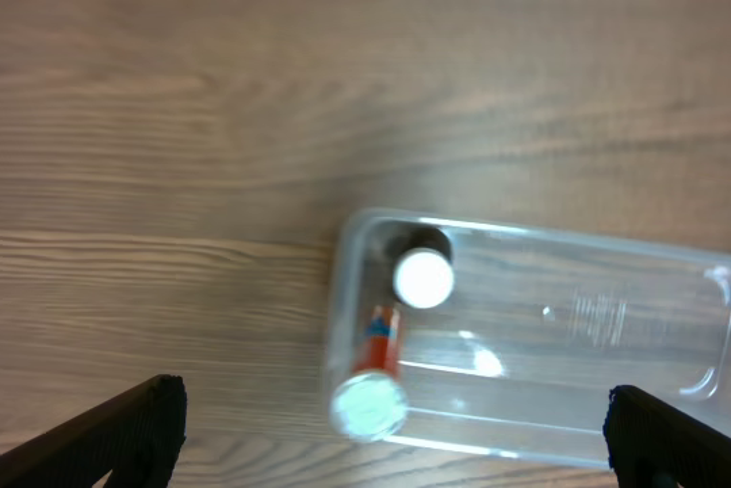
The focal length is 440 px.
In the direction the gripper is pointing, how far off is the container located at (577, 313)? Answer in a sentence.
That'd be 8.6 inches.
Q: lateral offset of the container located at (577, 313) from the end effector's fingertips. Tell me briefly.
Something like 5.7 inches right.
